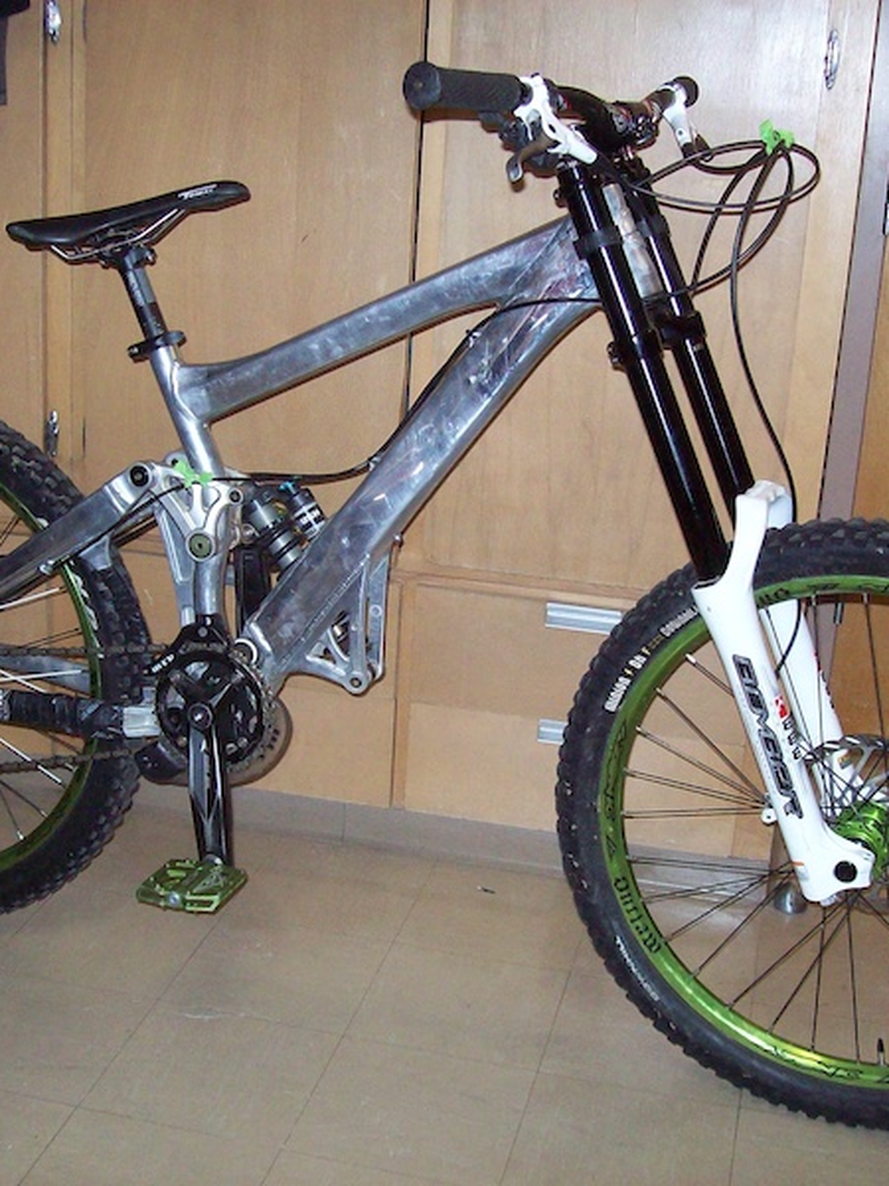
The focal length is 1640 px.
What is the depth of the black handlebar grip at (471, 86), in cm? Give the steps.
Opposite edges: (402, 85), (526, 96)
Physical size: about 10.5 cm
Size in the image = sqrt((526 - 402)^2 + (96 - 85)^2) = 124 px
Depth = focal length * physical size / size in the image = 1640 * 10.5 / 124 = 138.9 cm
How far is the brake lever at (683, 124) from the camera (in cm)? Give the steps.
Opposite edges: (676, 77), (693, 158)
Physical size: about 9.4 cm
Size in the image = sqrt((693 - 676)^2 + (158 - 77)^2) = 83 px
Depth = focal length * physical size / size in the image = 1640 * 9.4 / 83 = 185.7 cm
